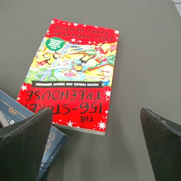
Q1. Do you know how far the fingertips are from the dark blue book at <15, 109>?
(a) 0.17 m
(b) 0.44 m
(c) 0.11 m
(d) 0.27 m
A1. (c)

